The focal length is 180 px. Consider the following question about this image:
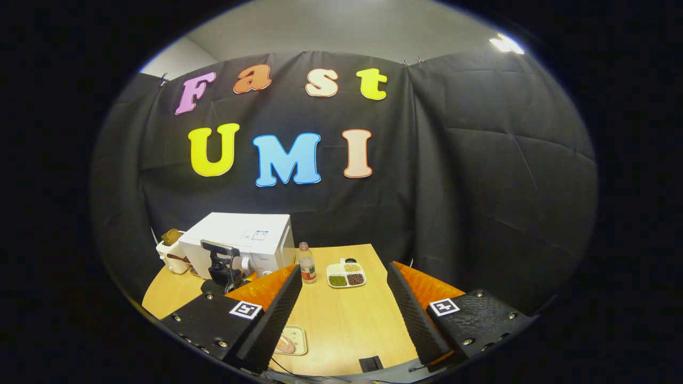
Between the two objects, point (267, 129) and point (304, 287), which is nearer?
point (304, 287)

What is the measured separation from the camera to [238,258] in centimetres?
42.0

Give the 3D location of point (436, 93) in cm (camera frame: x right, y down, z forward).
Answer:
(47.6, -59.0, 61.8)

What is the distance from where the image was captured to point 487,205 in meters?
0.485

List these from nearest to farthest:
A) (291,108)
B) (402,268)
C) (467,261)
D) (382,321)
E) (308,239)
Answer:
1. (402,268)
2. (382,321)
3. (467,261)
4. (291,108)
5. (308,239)

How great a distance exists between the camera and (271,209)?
2.824 ft

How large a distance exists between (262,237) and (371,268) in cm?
47.1

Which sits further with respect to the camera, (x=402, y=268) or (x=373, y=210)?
(x=373, y=210)

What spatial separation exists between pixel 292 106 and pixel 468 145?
853mm

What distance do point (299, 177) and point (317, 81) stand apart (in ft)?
2.019

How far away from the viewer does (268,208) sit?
855 millimetres

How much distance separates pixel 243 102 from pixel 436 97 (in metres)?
0.994

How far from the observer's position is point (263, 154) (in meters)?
0.776

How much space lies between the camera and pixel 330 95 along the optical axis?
0.770m

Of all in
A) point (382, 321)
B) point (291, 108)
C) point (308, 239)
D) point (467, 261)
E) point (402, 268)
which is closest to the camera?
point (402, 268)

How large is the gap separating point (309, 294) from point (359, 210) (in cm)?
58.6

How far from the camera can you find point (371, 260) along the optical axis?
2.396ft

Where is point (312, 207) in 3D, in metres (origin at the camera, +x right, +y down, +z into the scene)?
(-0.159, 0.072, 0.912)

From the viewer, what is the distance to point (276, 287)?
102 millimetres

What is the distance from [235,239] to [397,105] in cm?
109.7

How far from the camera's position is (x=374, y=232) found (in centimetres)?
101.6

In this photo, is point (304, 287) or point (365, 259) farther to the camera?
point (365, 259)

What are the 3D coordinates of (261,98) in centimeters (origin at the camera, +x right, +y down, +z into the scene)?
(-42.0, -57.4, 68.0)
